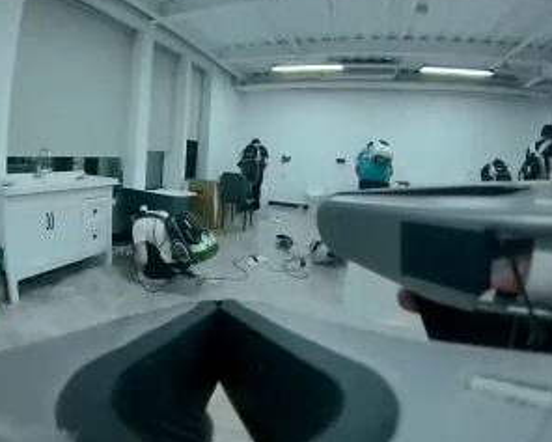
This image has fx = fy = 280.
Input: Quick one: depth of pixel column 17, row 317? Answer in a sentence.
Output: The estimated depth of pixel column 17, row 317 from the camera is 1.23 m.
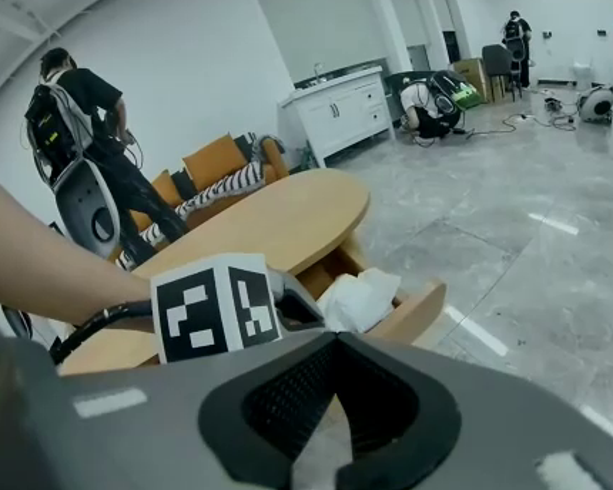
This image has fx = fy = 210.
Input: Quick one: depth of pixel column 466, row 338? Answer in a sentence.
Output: The estimated depth of pixel column 466, row 338 from the camera is 0.46 m.
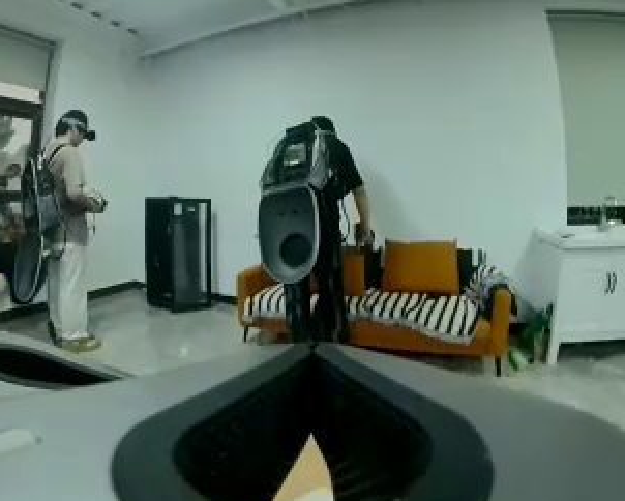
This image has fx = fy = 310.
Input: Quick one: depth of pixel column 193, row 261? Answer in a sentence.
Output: The estimated depth of pixel column 193, row 261 from the camera is 2.75 m.
